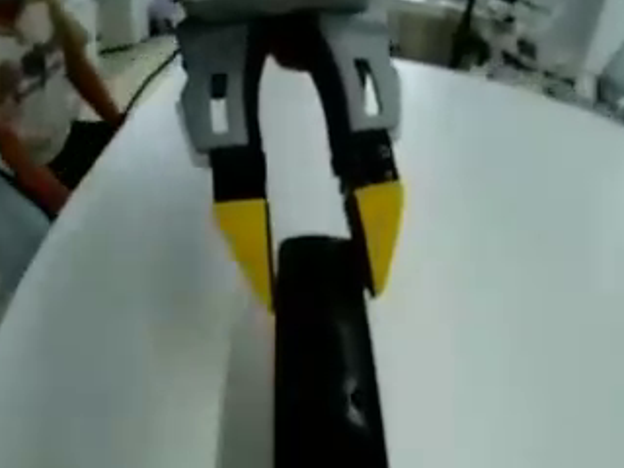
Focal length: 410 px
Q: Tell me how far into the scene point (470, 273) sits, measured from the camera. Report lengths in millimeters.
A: roughly 279 mm
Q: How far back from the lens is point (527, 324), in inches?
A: roughly 9.8 in
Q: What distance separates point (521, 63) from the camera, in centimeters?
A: roughly 197.5 cm
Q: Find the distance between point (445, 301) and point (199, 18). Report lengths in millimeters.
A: roughly 217 mm
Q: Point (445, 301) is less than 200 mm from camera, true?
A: no
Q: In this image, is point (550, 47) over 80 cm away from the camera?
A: yes
